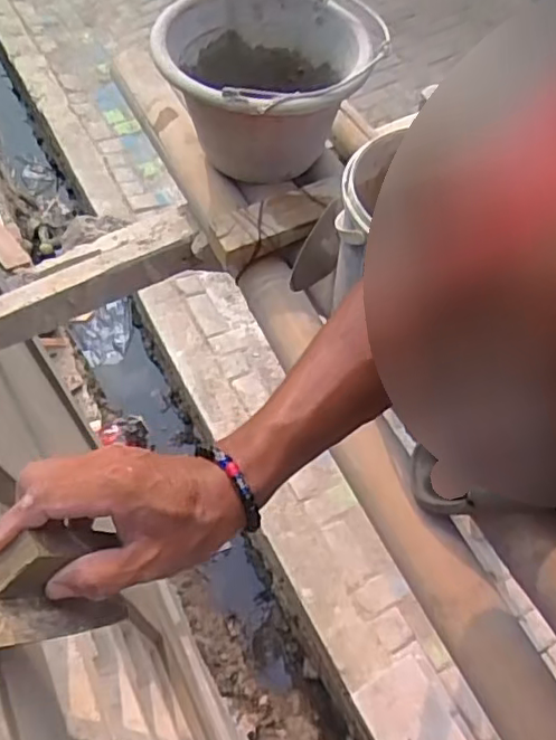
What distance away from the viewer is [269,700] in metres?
2.07

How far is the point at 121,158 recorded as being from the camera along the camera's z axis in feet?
8.88

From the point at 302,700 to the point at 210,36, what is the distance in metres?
1.91

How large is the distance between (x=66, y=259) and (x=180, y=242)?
0.481ft

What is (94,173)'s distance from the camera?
8.603ft

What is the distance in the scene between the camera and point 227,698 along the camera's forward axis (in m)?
2.05

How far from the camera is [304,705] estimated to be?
2066 mm

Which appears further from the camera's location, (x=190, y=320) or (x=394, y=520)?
(x=190, y=320)

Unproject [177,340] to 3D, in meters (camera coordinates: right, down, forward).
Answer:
(-0.351, -0.107, 2.310)

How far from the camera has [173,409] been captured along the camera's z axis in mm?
2595

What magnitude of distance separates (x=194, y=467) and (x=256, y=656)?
74.17 inches

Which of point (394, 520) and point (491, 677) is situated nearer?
point (491, 677)

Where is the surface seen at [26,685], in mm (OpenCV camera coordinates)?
(-143, 179, 396)

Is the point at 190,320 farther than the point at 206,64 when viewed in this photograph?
Yes

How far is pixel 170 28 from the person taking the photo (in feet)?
2.39

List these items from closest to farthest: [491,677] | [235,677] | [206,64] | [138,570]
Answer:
[138,570]
[491,677]
[206,64]
[235,677]

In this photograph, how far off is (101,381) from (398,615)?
1.40m

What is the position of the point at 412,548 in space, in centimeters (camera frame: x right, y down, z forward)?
(12.0, 15.7, 59.7)

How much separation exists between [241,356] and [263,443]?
6.275 ft

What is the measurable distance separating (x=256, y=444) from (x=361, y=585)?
1.64m

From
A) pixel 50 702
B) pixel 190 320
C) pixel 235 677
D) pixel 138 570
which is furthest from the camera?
pixel 190 320

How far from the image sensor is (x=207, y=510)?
37.9cm

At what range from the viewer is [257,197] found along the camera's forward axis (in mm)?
826
